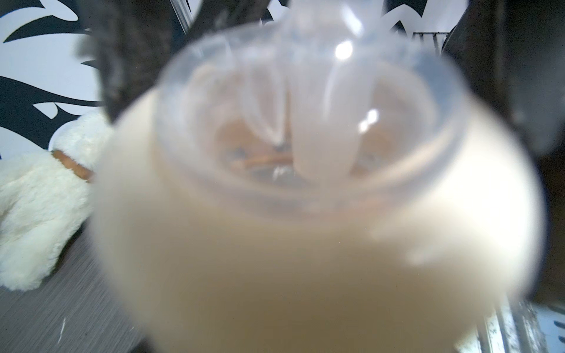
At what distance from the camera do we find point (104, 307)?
0.23 meters

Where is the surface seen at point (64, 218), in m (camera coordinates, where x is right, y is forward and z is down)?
(-0.294, 0.260, 0.061)

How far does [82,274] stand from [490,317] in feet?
1.52

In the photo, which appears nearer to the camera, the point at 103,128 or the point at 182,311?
the point at 182,311

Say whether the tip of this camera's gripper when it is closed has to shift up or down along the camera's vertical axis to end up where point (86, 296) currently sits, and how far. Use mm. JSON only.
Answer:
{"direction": "down", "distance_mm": 95}

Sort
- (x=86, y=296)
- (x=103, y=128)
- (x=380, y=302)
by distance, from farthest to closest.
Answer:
(x=103, y=128) > (x=86, y=296) > (x=380, y=302)

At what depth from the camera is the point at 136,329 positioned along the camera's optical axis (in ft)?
0.70

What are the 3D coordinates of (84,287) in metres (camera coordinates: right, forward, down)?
(-0.254, 0.246, 0.139)

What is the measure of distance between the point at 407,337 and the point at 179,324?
87 millimetres

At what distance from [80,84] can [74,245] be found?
1.325 feet

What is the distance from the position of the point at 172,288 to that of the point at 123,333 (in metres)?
0.10

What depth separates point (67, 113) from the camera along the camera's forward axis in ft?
1.51

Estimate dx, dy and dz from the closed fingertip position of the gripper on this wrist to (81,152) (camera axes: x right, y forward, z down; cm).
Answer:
(-27.2, 16.4, -7.1)

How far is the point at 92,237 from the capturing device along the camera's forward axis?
28.5 centimetres

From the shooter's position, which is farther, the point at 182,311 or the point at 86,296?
the point at 86,296

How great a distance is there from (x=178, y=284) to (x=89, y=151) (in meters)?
0.22

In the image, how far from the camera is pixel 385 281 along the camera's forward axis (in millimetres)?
161

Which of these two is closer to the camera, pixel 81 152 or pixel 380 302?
pixel 380 302

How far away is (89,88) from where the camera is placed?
0.49m

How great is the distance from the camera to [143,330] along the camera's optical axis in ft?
0.21

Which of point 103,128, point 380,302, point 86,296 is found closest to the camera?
point 380,302

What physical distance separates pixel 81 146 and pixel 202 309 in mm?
251

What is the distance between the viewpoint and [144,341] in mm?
62

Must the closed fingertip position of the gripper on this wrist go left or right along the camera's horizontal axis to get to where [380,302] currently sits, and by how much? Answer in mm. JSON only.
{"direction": "right", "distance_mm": 37}

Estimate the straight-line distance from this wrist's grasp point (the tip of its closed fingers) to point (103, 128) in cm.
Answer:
33.2

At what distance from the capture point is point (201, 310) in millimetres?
216

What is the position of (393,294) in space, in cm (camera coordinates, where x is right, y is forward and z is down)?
(10.0, 18.8, 11.2)
